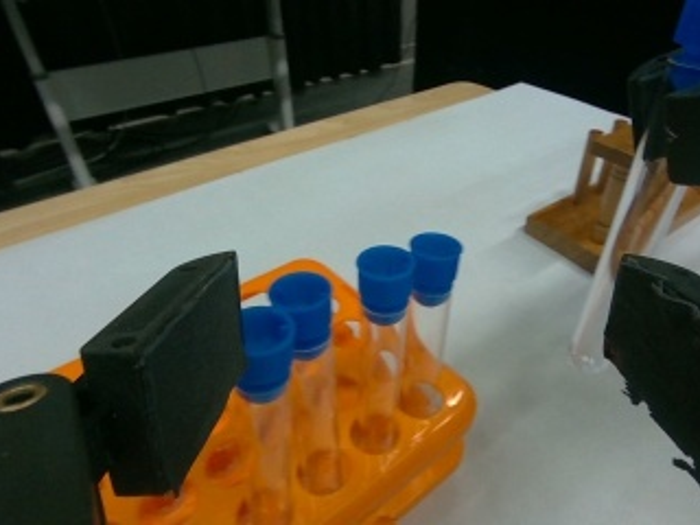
farther from camera: the spot at (364, 73) than the spot at (563, 298)?
=> yes
Estimate the camera's range to the spot at (195, 121). Reply in plain English.
=> Roughly 2.10 m.
Say the depth of the spot at (206, 421). Reply in plain English.
=> That's 0.08 m.
Is the distance from the camera to the spot at (25, 147) smaller than the distance from the camera to the spot at (661, 337)?
=> no
Give me the depth of the spot at (464, 57). Reply in plain English.
=> 1.33 m or so.
I need the actual distance from the spot at (25, 147) to the spot at (195, 121), not the on-screen one. Reply in plain English.
=> Roughly 0.63 m in a straight line.
how far is it the spot at (563, 298) to the spot at (464, 57)
Reply in plain English.
=> My estimate is 1.22 m.
